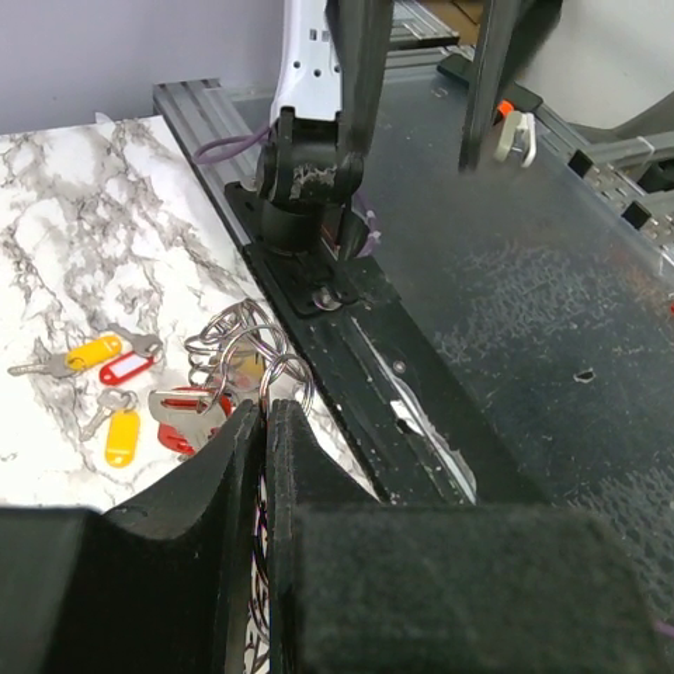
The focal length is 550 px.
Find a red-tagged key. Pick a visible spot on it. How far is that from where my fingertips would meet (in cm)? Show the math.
Where the fingertips would meet: at (267, 413), depth: about 14.9 cm
Red-tagged key: at (131, 364), depth: about 46.9 cm
Forward = object depth - fingertip depth = 46.9 - 14.9 = 32.0 cm
Right of the fingertips: about -13.2 cm
Down from the fingertips: about -0.2 cm
Total distance = sqrt(forward^2 + right^2 + down^2) = sqrt(32.0^2 + (-13.2)^2 + (-0.2)^2) = 34.6 cm
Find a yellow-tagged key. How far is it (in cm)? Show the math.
Pixel: (125, 420)
Edge pixels: (117, 466), (127, 411)
Size in the image = sqrt((127 - 117)^2 + (466 - 411)^2) = 56 px
True size: about 4.5 cm
Distance from the camera = focal length * true size / size in the image = 550 * 4.5 / 56 = 44.2 cm
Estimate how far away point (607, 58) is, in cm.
212.2
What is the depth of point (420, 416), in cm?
48.8
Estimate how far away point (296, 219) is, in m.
0.528
